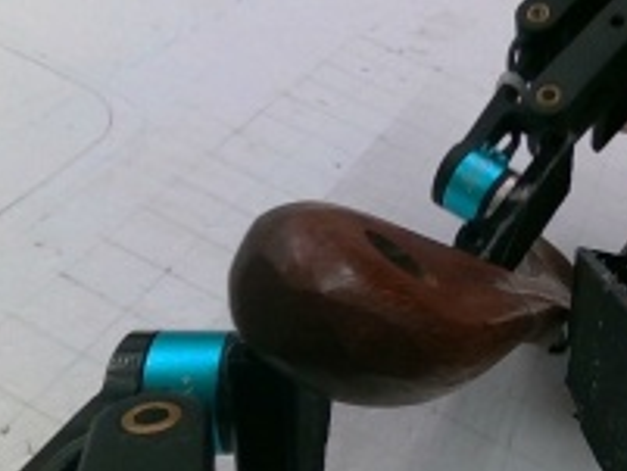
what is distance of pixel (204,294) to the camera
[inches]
About 8.5 inches
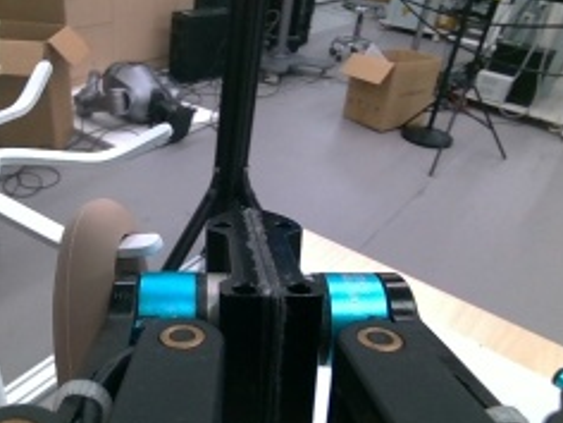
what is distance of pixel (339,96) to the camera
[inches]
About 137.5 inches
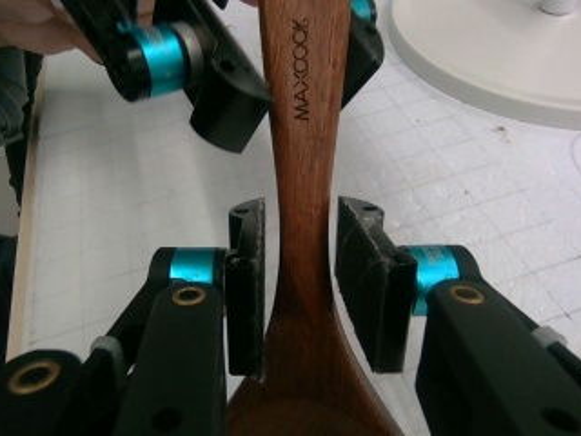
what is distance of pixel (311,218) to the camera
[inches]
About 3.5 inches
